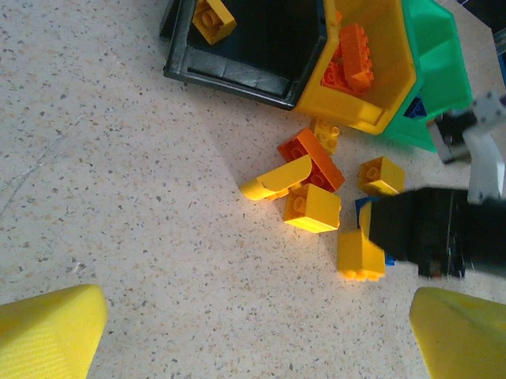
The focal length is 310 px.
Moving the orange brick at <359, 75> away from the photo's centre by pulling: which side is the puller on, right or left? right
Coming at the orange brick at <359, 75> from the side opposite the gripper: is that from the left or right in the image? right
